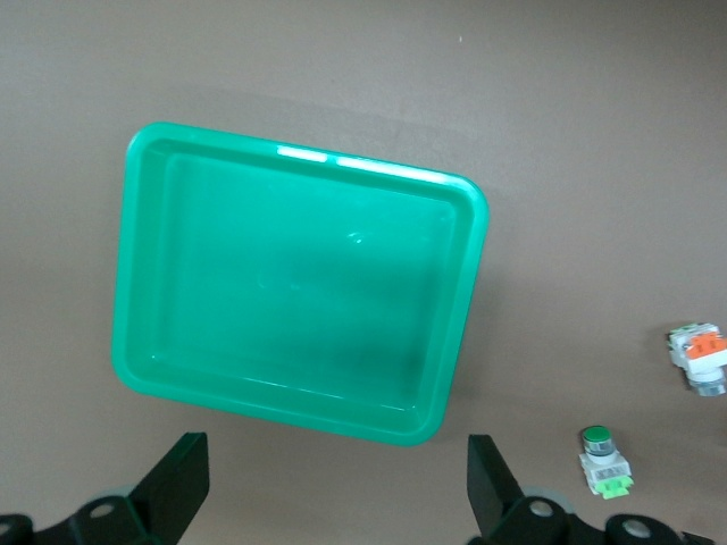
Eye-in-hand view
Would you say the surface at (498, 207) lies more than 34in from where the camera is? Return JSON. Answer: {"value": false}
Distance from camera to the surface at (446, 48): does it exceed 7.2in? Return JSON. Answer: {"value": true}
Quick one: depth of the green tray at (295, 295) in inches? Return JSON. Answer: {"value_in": 17.3}
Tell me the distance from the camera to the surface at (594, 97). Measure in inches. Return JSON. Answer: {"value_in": 15.4}
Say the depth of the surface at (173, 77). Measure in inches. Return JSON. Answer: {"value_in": 16.1}
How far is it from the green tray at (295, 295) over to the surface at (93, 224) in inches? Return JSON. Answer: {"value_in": 8.5}
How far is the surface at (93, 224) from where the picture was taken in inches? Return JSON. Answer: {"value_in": 17.3}
